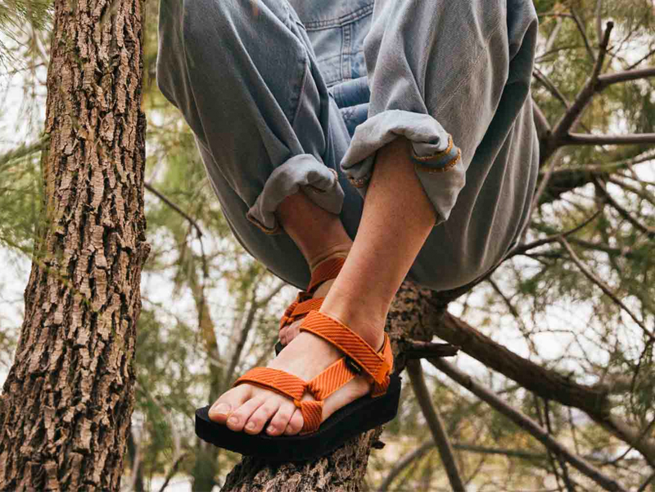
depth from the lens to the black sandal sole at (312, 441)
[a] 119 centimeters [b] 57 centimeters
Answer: a
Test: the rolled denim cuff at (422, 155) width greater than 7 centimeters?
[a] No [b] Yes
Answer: b
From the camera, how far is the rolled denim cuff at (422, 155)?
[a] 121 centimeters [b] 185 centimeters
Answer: a
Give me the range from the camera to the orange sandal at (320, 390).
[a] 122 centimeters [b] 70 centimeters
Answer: a
